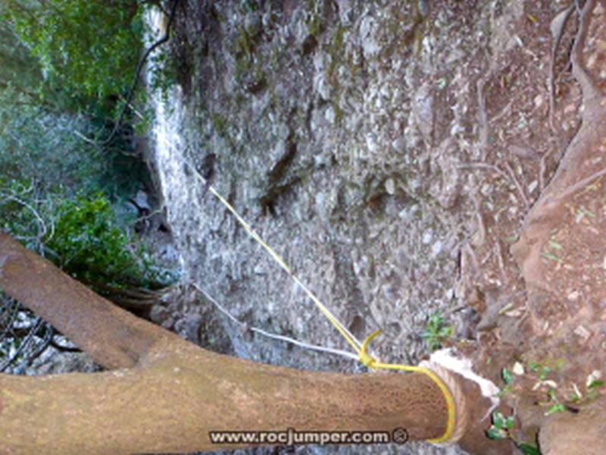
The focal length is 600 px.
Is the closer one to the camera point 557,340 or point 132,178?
point 557,340

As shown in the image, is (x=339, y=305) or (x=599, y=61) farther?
(x=339, y=305)

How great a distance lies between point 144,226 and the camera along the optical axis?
9.98 meters

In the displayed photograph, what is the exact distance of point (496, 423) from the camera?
2113 millimetres

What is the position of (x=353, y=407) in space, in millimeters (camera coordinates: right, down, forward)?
(167, 595, 1977)

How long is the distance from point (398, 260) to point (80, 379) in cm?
178

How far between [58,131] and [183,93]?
3156mm

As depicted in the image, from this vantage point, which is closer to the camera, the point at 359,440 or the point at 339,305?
the point at 359,440

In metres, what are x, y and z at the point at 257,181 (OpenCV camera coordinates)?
(-0.34, -0.34, 4.39)

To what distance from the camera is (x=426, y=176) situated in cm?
274

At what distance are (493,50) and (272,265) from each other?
8.27 ft

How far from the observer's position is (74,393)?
5.26 ft

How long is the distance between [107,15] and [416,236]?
11.3 feet

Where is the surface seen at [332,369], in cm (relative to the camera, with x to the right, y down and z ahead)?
(19, 91, 382)

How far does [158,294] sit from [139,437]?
450cm

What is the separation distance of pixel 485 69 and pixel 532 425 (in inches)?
53.8

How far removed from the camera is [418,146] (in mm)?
2768

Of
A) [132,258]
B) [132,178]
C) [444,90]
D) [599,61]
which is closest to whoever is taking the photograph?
[599,61]

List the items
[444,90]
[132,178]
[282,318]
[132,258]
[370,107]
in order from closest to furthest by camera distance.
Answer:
[444,90] < [370,107] < [282,318] < [132,258] < [132,178]

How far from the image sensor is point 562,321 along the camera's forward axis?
80.1 inches

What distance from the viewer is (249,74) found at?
14.0 ft

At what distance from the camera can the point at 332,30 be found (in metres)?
3.34

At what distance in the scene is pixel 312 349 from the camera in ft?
13.2
